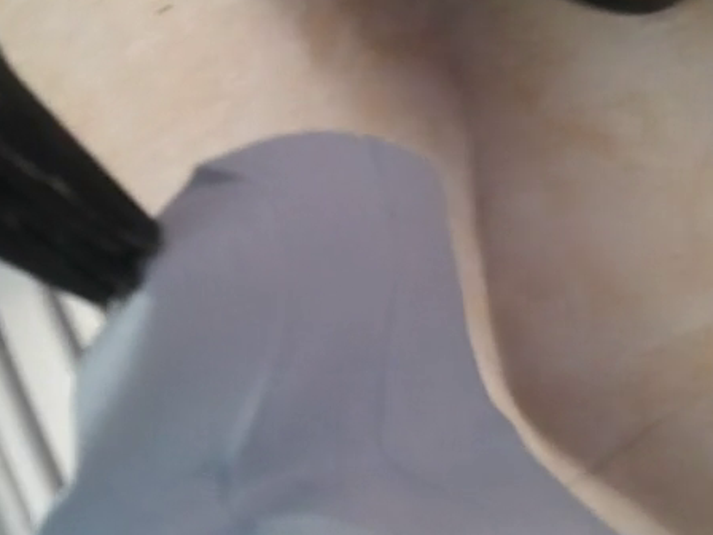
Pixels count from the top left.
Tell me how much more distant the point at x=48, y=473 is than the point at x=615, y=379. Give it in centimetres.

5.2 cm

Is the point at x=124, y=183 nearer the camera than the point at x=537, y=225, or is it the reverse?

The point at x=537, y=225

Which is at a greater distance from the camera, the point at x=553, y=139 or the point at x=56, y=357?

The point at x=56, y=357

